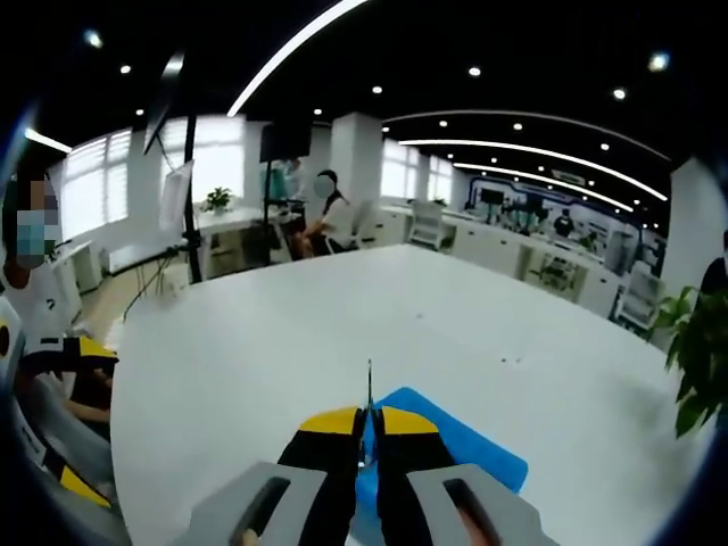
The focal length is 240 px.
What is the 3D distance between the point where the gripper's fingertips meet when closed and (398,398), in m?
0.128

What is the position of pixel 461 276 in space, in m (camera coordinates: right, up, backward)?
(0.320, 0.051, -0.771)

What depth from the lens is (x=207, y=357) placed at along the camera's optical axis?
1.035ft

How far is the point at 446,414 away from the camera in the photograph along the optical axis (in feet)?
0.688

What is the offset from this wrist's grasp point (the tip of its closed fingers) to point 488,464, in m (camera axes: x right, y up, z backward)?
(0.117, -0.109, -0.045)

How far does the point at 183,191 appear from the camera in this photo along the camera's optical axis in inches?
19.61

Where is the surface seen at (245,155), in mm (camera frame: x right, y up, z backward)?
(-2225, 2512, -3492)

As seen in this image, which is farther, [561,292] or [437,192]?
[437,192]

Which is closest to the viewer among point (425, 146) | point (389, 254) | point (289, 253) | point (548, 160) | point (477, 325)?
point (477, 325)

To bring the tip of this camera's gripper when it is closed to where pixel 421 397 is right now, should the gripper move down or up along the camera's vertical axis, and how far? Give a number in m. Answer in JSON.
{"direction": "down", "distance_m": 0.049}

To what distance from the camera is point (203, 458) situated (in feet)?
0.544

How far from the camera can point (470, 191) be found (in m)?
5.459

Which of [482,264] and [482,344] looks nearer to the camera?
[482,344]

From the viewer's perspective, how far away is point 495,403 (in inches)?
11.09

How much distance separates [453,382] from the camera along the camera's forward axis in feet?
1.062

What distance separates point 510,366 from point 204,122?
195.58 inches

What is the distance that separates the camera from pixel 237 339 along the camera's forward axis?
371 millimetres

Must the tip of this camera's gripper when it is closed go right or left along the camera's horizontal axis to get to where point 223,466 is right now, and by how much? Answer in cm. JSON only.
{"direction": "left", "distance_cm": 15.2}

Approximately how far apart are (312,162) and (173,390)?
4.982 metres

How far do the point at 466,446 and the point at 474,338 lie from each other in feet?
0.906

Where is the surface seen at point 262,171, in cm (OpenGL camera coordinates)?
(-85.2, 98.9, -165.9)

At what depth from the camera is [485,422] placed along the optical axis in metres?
0.252

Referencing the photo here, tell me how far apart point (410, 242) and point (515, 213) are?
3161 millimetres

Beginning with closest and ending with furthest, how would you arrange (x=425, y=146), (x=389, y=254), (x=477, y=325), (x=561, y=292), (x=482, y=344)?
(x=482, y=344) < (x=477, y=325) < (x=389, y=254) < (x=561, y=292) < (x=425, y=146)

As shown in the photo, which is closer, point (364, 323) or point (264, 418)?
point (264, 418)

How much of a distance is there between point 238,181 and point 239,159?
0.421m

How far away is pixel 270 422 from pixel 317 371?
11.0 cm
